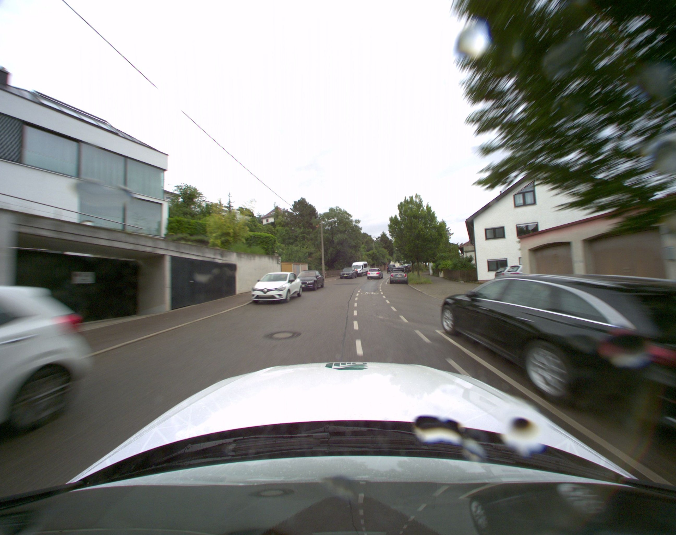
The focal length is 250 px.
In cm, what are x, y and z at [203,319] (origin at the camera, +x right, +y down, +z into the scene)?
(-478, 181, 866)

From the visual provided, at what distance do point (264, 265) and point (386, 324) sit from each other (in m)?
15.1

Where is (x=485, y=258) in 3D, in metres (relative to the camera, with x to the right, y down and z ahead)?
(12.14, -0.60, 21.57)

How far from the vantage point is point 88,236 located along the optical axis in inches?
285

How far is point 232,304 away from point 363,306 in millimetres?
6196

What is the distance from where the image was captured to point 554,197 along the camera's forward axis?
14.8 feet

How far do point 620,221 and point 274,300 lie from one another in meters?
10.8

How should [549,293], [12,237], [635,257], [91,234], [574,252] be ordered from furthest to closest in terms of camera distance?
[574,252], [635,257], [91,234], [12,237], [549,293]

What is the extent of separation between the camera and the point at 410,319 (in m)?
7.88

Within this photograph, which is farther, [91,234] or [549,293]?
[91,234]

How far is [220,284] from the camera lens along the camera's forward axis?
14.3 meters

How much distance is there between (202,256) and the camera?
1261 cm

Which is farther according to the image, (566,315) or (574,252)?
(574,252)

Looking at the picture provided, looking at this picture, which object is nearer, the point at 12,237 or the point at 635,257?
the point at 12,237

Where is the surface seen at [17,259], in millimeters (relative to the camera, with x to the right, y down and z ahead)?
(-7336, -150, 5697)

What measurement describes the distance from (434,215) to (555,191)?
22.5m

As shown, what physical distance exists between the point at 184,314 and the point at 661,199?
1322 cm

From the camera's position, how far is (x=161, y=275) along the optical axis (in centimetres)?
1031

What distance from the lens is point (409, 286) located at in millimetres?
21948

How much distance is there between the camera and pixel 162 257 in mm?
10250

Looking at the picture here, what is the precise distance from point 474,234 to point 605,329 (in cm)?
2198

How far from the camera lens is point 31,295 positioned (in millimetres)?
2663

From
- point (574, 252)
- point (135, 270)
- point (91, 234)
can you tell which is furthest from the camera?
point (135, 270)
